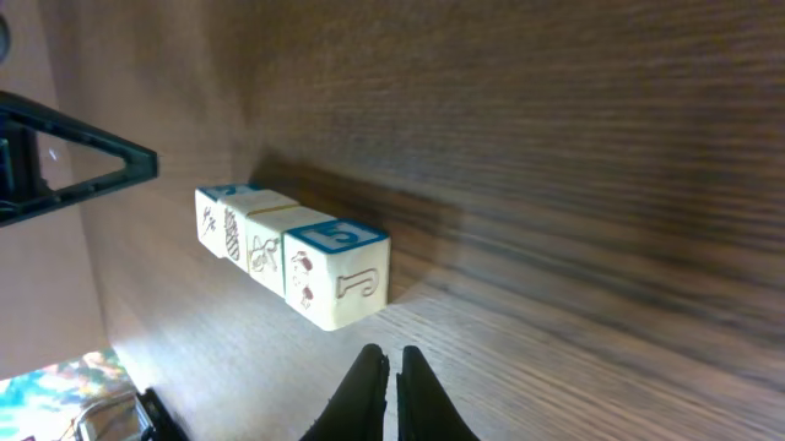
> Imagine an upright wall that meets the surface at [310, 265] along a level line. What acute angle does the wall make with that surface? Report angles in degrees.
89
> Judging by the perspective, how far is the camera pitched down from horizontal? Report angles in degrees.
44
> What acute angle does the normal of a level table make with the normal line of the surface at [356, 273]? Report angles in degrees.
90
